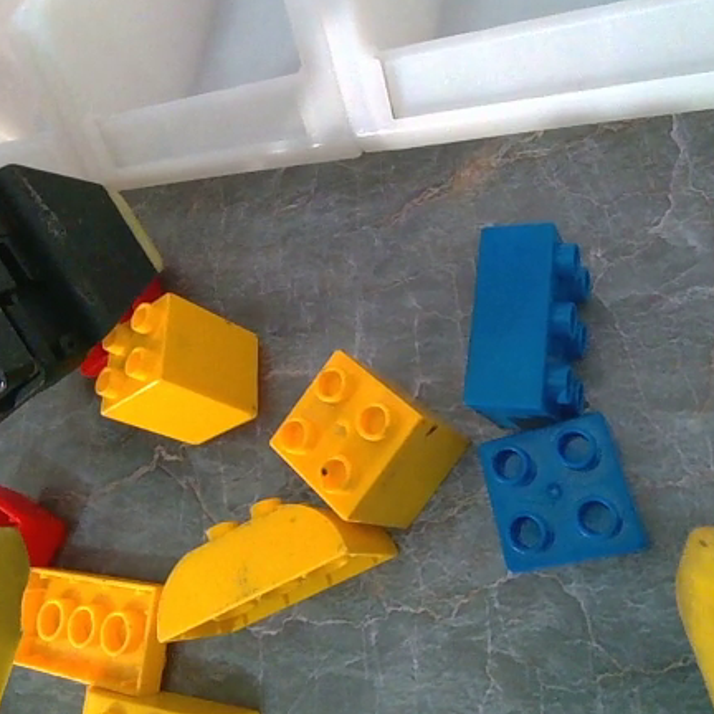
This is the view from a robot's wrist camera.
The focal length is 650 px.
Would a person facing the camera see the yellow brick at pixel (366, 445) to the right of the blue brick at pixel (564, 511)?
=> yes
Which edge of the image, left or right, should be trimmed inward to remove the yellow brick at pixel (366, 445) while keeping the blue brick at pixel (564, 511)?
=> left
